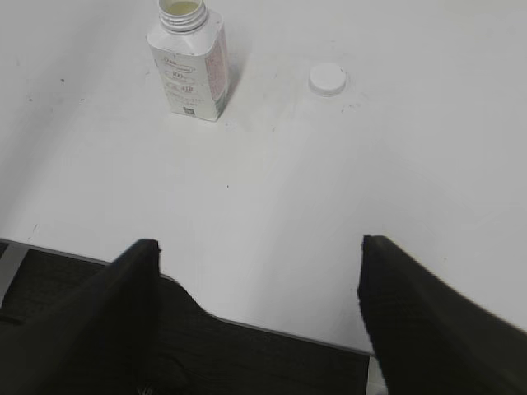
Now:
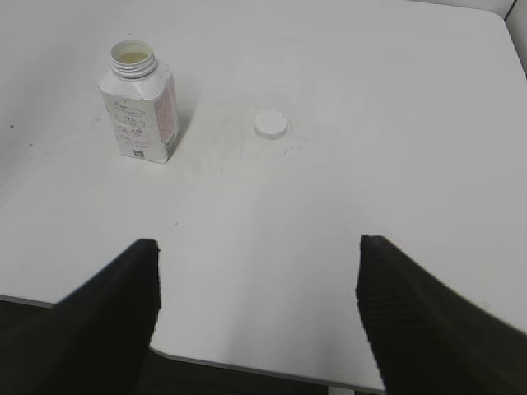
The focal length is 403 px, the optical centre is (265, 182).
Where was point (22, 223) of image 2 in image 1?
[78, 180]
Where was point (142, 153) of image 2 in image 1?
[192, 110]
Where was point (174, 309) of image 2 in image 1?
[226, 274]
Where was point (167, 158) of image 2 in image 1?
[218, 116]
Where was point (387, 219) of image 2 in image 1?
[453, 188]
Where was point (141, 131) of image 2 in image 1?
[191, 88]
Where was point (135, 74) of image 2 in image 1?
[185, 27]
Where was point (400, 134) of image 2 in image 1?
[474, 91]
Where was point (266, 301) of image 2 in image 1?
[318, 270]
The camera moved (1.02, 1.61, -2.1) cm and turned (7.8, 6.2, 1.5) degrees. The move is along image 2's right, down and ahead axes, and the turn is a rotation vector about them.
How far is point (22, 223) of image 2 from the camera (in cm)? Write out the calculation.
Match in image 1: (78, 180)
Lens distortion: small
Corrected for the turn = (78, 180) rotated by (-7.8, -6.2, -1.5) degrees = (20, 243)
Disparity in y = 243 - 223 = 20 px
Pixels from centre = 243 - 182 = 61 px
Depth = (focal length * move down - pixels from centre * move ahead) / disparity = (403 * 1.61 - 61 * (-2.1)) / 20 = (648.83 - (-128.1)) / 20 = 776.93 / 20 = 38.8 cm
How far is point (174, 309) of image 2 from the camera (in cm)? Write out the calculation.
Match in image 1: (226, 274)
Lens distortion: small
Corrected for the turn = (226, 274) rotated by (-7.8, -6.2, -1.5) degrees = (182, 338)
Disparity in y = 338 - 309 = 29 px
Pixels from centre = 338 - 182 = 156 px
Depth = (focal length * move down - pixels from centre * move ahead) / disparity = (403 * 1.61 - 156 * (-2.1)) / 29 = (648.83 - (-327.6)) / 29 = 976.43 / 29 = 33.7 cm
